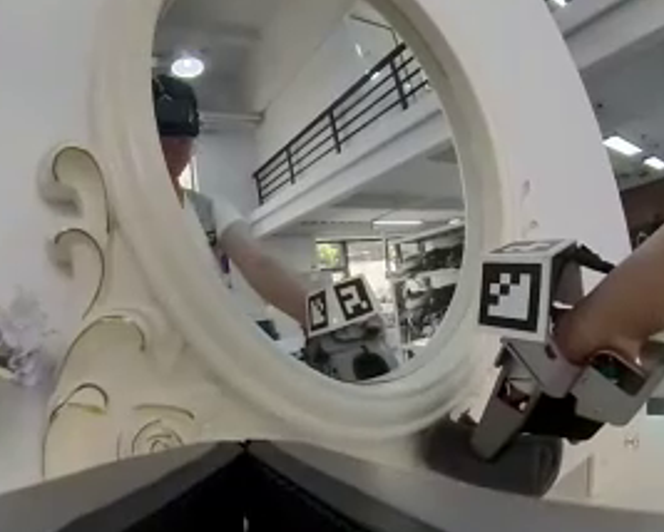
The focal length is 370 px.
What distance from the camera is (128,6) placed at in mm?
259

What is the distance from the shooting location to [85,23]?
0.271 meters

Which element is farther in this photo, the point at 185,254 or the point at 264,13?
the point at 264,13

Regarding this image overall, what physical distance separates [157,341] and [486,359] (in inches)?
14.76

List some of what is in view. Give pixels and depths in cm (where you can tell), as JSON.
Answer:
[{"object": "oval mirror", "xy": [130, 85]}, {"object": "dark cloth", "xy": [458, 458], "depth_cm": 35.1}]

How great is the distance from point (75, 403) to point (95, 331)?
0.175 feet

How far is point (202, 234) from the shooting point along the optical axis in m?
0.284

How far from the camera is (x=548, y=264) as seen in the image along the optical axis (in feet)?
0.897

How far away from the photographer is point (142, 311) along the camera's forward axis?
244 millimetres

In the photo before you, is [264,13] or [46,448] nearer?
[46,448]

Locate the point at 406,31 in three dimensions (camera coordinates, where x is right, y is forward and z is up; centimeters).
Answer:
(13.2, 54.8, 37.0)

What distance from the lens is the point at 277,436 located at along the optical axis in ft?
0.970

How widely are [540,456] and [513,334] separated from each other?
0.390ft

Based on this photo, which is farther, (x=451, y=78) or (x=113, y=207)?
(x=451, y=78)

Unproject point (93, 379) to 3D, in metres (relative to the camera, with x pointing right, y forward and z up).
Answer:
(-0.164, 0.222, -0.083)

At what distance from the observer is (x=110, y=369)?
0.757 feet

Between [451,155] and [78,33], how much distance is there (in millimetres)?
515

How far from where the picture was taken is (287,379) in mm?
297
